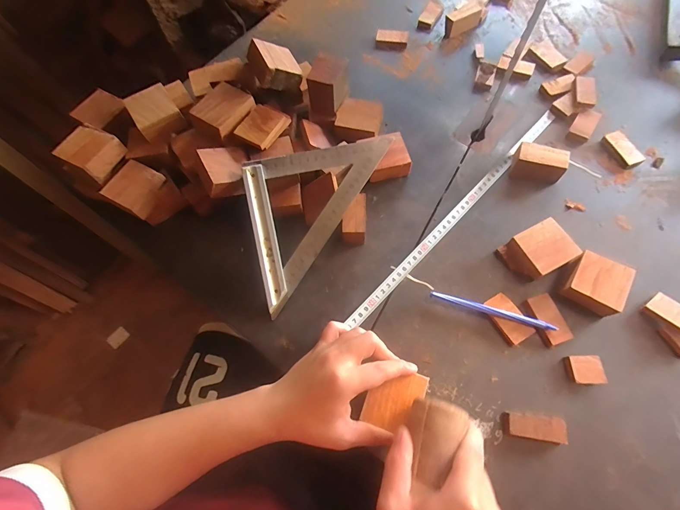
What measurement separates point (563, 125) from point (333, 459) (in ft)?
1.879

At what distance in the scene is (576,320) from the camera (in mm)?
379

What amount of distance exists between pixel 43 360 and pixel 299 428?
4.549ft

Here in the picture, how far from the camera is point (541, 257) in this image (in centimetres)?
37.7

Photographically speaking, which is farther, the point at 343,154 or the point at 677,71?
the point at 677,71

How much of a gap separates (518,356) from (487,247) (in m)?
0.134

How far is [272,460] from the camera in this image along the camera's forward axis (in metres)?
0.440

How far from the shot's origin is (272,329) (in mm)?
390

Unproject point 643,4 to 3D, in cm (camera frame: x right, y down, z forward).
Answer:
(53.1, -43.9, 57.5)

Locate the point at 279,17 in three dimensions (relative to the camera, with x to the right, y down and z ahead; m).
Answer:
(-0.110, -0.438, 0.605)

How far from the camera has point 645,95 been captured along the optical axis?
19.69 inches

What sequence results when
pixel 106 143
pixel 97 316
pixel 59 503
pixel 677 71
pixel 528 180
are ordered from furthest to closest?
pixel 97 316 > pixel 677 71 > pixel 528 180 > pixel 106 143 > pixel 59 503

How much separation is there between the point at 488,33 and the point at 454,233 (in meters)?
0.407

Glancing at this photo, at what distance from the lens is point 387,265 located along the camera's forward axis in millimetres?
413

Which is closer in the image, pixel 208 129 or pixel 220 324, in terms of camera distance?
pixel 208 129

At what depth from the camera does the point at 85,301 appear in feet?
4.326

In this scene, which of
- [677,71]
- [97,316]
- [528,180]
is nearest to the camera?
[528,180]

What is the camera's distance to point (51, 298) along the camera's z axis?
4.113ft

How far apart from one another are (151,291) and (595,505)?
1415mm

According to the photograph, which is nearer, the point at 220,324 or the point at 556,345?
the point at 556,345

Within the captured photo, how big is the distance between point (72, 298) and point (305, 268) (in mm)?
1352

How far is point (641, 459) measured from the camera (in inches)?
12.63

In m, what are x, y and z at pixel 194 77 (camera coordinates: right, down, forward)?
(-0.213, -0.261, 0.484)
